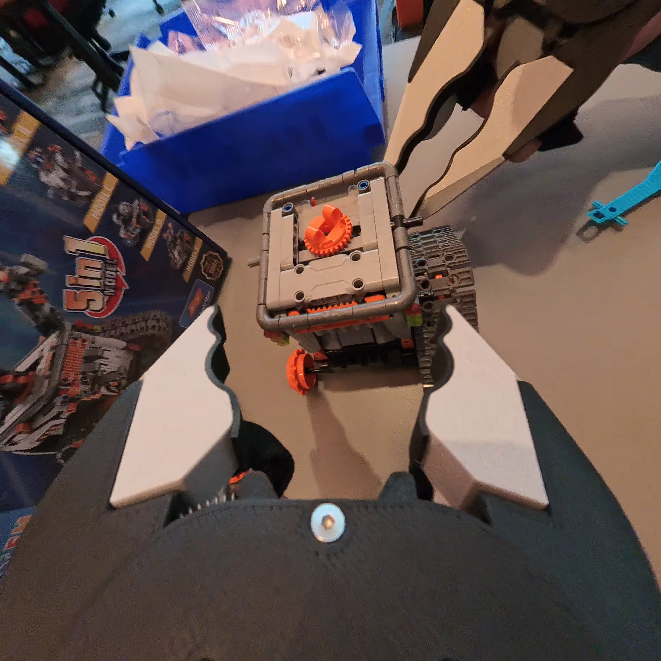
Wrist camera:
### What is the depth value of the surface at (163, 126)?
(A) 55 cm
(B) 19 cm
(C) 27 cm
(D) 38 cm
C

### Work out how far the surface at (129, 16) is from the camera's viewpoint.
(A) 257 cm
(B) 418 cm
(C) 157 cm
A

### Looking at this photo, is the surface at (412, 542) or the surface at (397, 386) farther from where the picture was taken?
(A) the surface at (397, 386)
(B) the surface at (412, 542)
A

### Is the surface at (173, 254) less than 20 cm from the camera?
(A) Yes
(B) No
B

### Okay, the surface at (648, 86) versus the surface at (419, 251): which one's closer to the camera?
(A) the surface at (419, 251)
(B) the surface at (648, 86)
A

